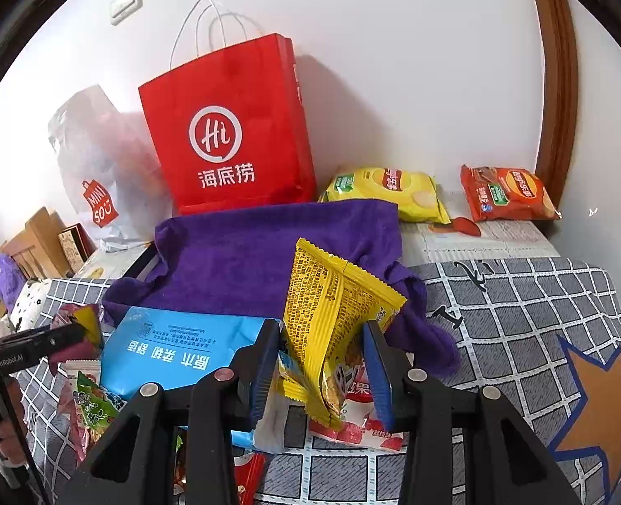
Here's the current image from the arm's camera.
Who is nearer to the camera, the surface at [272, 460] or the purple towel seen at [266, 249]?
surface at [272, 460]
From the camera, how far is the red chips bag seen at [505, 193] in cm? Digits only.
31.6
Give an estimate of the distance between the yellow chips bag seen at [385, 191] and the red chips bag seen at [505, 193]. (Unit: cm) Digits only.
21.0
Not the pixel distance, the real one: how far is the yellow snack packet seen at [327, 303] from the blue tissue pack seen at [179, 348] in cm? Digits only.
11.1
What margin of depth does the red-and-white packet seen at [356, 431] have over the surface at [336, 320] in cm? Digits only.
2.9
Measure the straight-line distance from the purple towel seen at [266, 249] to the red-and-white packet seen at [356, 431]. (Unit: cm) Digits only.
24.2
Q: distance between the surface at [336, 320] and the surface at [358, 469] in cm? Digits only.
11.2
